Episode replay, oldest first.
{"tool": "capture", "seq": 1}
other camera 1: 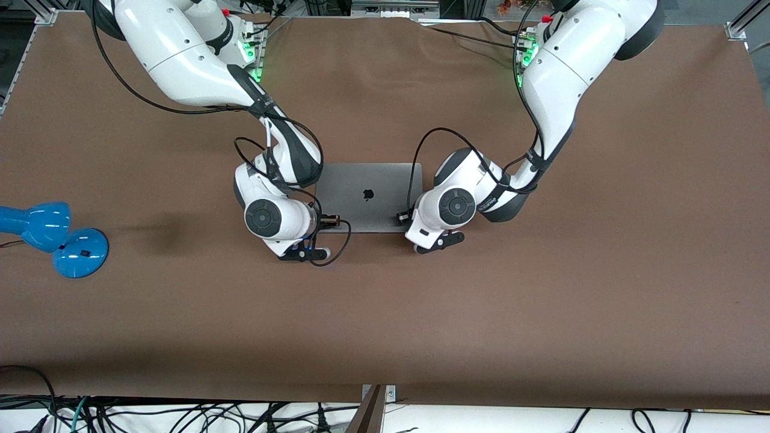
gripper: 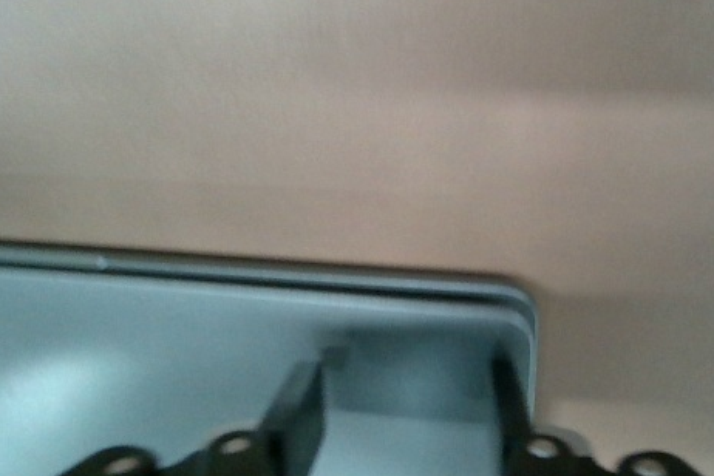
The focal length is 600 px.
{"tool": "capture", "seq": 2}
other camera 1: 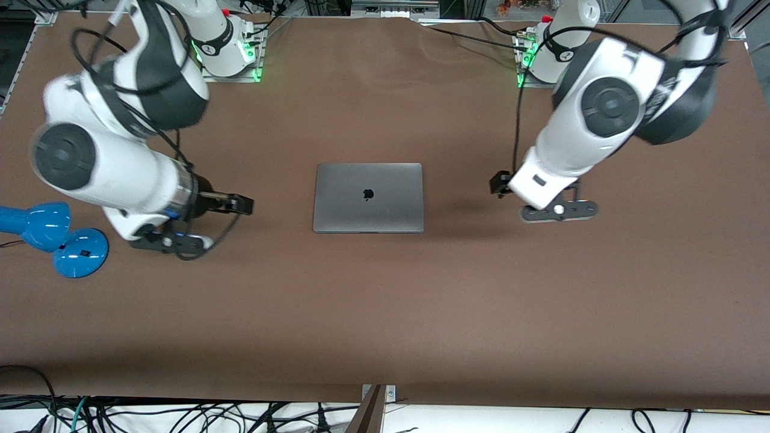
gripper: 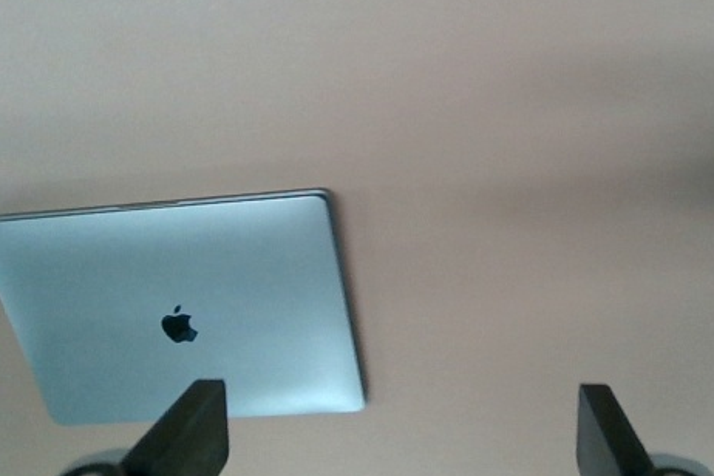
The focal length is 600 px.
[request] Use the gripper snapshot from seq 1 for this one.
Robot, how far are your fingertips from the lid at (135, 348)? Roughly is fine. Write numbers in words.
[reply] Four inches.
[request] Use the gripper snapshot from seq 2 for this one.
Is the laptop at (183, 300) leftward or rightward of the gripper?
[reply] Left.
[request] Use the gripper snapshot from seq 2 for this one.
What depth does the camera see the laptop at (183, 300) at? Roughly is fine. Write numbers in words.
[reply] Twenty inches.
